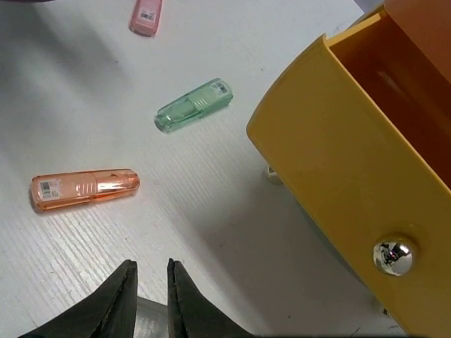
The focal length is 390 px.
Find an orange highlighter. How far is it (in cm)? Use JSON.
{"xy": [55, 191], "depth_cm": 29.4}
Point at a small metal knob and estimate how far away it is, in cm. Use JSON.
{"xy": [393, 253], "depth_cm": 20.0}
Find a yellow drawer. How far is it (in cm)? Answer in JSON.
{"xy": [353, 171], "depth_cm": 20.6}
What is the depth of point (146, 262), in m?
0.309
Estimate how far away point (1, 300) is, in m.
0.270
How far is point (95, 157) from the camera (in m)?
0.329
